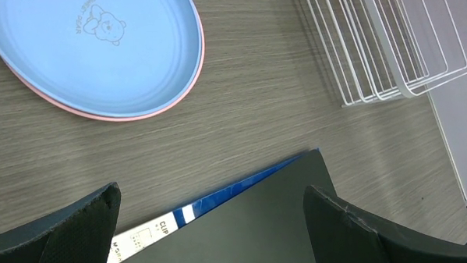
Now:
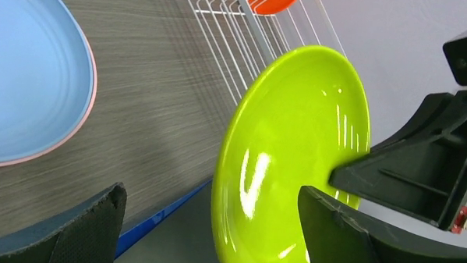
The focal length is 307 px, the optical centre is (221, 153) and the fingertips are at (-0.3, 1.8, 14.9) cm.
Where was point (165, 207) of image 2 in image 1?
[255, 174]
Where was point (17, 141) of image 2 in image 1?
[138, 102]
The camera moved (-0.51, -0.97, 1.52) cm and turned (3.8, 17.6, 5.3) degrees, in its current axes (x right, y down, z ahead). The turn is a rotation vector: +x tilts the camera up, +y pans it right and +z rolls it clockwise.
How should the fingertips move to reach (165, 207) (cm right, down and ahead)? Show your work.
Same point in image 1: (255, 174)
Lens distortion: small
With the camera's turn undone = (255, 174) rotated by (-3.8, -17.6, -5.3) degrees = (163, 196)
Shift in y = 196 - 207 = -11 px
Pixels from centre = 196 - 153 = 43 px
Depth = (focal length * move down - pixels from centre * move ahead) / shift = (307 * (-0.97) - 43 * 1.52) / (-11) = (-297.79 - 65.36) / (-11) = -363.15 / (-11) = 33.0 cm
Right of the camera = (x - centre x) * depth / focal length = (165 - 221) * 33.0 / 307 = -6.0 cm
Down from the camera = (y - centre y) * depth / focal length = (207 - 153) * 33.0 / 307 = 5.8 cm
Offset = (right, down, depth) - fingertips = (-6.0, 5.8, 33.0) - (-0.3, 1.8, 14.9) = (-5.7, 4.0, 18.1) cm
Between the fingers? no
